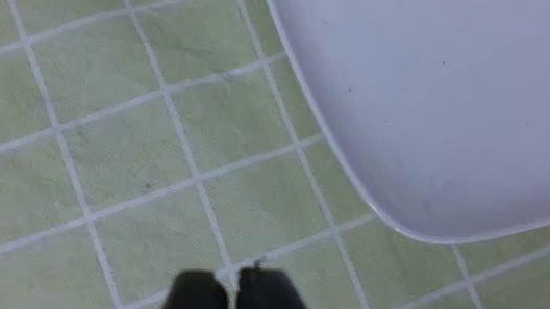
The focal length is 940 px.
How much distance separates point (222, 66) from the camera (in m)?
0.406

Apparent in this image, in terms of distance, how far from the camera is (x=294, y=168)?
0.404 meters

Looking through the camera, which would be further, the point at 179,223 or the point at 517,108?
the point at 517,108

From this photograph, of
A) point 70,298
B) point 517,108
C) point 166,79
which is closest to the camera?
point 70,298

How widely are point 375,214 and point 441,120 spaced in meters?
0.053

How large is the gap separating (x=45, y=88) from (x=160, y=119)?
0.164 ft

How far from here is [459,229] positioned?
403mm

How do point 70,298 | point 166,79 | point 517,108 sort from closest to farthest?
point 70,298 < point 166,79 < point 517,108

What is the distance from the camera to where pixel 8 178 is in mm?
378

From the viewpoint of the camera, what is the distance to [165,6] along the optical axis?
0.407 m

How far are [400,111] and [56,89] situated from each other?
0.150 metres

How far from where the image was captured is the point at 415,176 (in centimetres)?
41.2

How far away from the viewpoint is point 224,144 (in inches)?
15.71

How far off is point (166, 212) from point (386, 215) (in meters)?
0.090

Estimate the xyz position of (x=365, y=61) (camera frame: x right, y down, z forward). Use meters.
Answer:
(0.040, -0.041, 0.419)

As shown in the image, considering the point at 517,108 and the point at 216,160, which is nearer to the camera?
the point at 216,160

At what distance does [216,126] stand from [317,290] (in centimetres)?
8.1

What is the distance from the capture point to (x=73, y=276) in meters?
0.376

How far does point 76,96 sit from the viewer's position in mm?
390

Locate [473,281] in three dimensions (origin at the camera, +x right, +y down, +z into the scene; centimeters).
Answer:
(8.4, 5.4, 41.2)

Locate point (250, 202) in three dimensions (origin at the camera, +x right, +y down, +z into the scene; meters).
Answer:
(-0.010, 0.020, 0.397)

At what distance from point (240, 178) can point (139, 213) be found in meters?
0.045

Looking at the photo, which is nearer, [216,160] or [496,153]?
[216,160]
